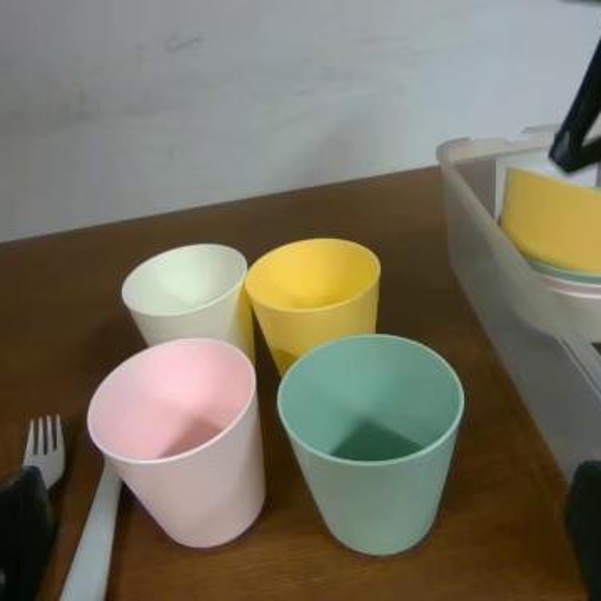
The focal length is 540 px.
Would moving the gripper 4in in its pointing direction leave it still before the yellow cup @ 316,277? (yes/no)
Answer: yes
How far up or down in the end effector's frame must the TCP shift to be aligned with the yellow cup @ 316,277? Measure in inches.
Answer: down: 2.6in
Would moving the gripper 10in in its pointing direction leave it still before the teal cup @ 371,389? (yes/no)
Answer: no
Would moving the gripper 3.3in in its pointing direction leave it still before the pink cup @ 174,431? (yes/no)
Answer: yes
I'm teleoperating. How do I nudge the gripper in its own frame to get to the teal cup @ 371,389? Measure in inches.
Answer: right: 1.1in, then down: 3.3in, then forward: 6.0in
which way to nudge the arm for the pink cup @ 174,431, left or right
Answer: left
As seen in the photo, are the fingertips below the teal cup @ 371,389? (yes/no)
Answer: yes
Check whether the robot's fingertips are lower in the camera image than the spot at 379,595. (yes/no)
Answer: no
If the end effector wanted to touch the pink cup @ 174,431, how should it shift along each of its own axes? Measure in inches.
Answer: left: 2.9in, then down: 4.6in, then forward: 6.2in
